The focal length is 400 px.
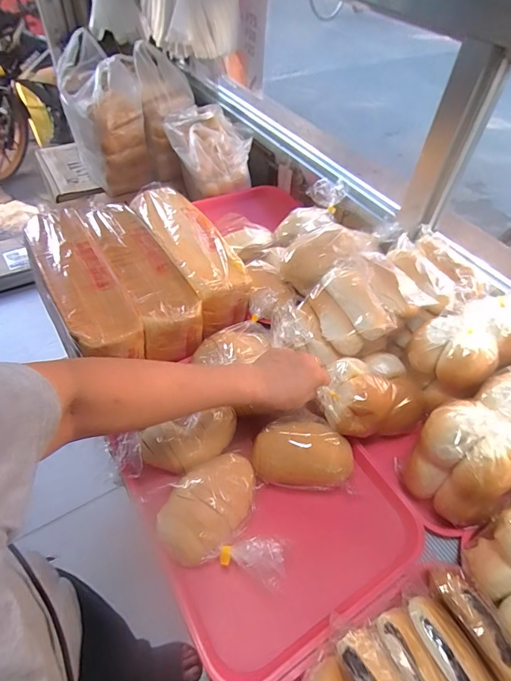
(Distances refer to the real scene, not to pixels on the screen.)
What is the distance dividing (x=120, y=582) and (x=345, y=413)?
0.880m

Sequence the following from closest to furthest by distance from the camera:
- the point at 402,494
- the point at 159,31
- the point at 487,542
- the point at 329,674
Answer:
the point at 329,674, the point at 487,542, the point at 402,494, the point at 159,31

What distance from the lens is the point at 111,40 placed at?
1.046m

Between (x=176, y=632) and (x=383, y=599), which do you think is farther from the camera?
(x=176, y=632)

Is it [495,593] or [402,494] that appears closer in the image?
[495,593]

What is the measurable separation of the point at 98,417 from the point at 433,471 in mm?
398

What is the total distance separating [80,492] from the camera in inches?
46.26

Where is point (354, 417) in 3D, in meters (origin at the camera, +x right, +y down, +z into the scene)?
(0.132, 0.103, 0.526)

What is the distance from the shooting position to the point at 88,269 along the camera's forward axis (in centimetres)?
61.8

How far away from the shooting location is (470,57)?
531mm

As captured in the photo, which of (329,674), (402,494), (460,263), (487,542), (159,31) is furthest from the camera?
(159,31)

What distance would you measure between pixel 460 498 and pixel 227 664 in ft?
1.049

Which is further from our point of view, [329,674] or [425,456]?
[425,456]

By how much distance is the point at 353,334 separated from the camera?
1.899 ft

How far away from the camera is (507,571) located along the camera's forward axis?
1.354ft

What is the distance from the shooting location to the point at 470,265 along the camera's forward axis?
24.53 inches

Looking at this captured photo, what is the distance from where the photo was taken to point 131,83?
0.994 meters

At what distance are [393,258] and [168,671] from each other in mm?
1050

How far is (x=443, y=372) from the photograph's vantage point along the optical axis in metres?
0.544

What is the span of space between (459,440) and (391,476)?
0.136 m

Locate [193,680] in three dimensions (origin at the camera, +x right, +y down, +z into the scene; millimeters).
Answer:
(-146, 805, 939)

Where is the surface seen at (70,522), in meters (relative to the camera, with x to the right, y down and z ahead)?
(-0.529, 0.520, 1.134)

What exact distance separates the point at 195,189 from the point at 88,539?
995 mm
